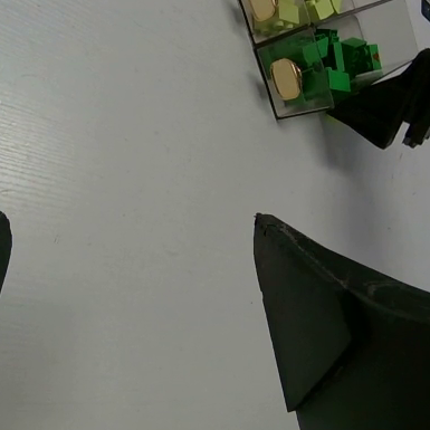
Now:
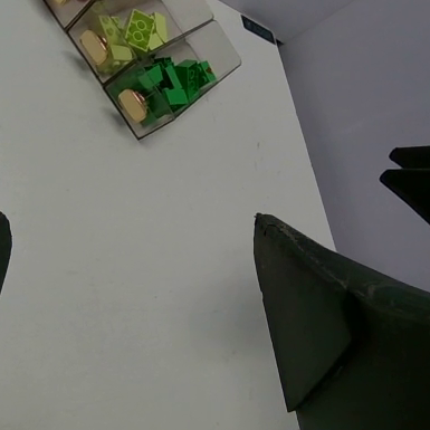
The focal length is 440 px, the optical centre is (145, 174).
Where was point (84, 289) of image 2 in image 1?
[180, 276]
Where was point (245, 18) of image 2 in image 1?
[425, 2]
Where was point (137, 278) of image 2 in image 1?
[237, 277]
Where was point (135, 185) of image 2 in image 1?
[260, 171]
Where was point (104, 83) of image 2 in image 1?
[257, 44]
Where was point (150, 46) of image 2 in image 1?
[319, 12]
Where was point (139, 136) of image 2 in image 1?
[278, 116]
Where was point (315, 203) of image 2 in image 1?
out of view
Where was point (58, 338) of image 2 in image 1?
[141, 323]
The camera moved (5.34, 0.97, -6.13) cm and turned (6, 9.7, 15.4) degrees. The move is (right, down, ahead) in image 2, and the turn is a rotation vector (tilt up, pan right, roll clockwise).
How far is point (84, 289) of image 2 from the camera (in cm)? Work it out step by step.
In image 1: (180, 276)
Lens distortion: small
With the camera's turn undone = (180, 276) rotated by (-6, -9.7, -15.4) degrees = (139, 322)
Shift in x = 139 − 84 = 55 px
Pixels from centre = 139 − 145 = -6 px
Depth = (focal length × move right − pixels from centre × move ahead) ÷ shift = (440 × 5.34 − (-6) × (-6.13)) ÷ 55 = (2349.6 − 36.78) ÷ 55 = 2312.82 ÷ 55 = 42.1 cm
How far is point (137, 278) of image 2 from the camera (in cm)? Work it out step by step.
In image 1: (237, 277)
Lens distortion: small
With the camera's turn undone = (237, 277) rotated by (-6, -9.7, -15.4) degrees = (194, 305)
Shift in x = 194 − 137 = 57 px
Pixels from centre = 194 − 145 = 49 px
Depth = (focal length × move right − pixels from centre × move ahead) ÷ shift = (440 × 5.34 − 49 × (-6.13)) ÷ 57 = (2349.6 − (-300.37)) ÷ 57 = 2649.97 ÷ 57 = 46.5 cm
